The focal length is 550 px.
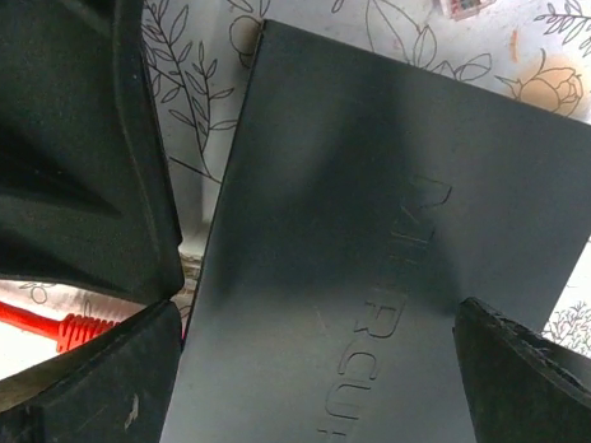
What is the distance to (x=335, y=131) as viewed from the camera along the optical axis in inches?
5.15

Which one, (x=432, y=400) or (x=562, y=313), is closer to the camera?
(x=432, y=400)

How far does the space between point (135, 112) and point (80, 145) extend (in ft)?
0.045

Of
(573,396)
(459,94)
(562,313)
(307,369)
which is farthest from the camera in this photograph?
(562,313)

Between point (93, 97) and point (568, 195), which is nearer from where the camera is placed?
point (93, 97)

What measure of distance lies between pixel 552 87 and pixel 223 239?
103 millimetres

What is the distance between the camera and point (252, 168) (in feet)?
0.434

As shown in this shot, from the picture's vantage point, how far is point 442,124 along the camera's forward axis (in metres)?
0.132

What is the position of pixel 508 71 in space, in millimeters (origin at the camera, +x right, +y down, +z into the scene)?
(60, -42, 154)

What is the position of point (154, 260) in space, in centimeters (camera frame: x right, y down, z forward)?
(-3.4, 1.0, 13.6)

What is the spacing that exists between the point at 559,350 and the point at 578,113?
0.089 meters

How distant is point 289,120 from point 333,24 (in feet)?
0.115

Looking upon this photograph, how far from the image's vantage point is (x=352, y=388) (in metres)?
0.157

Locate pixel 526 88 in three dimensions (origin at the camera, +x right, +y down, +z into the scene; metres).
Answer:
(0.066, -0.038, 0.156)

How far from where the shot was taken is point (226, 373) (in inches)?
5.97

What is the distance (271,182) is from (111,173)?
0.037 metres

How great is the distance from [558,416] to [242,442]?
0.335 ft

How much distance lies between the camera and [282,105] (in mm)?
128

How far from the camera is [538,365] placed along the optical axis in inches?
3.63

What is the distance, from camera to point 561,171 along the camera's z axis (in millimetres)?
139

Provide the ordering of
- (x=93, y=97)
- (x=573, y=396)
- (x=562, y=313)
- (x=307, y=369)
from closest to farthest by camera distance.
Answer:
(x=573, y=396) → (x=93, y=97) → (x=307, y=369) → (x=562, y=313)

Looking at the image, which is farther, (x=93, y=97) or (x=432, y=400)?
(x=432, y=400)

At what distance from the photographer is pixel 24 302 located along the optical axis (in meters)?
0.166
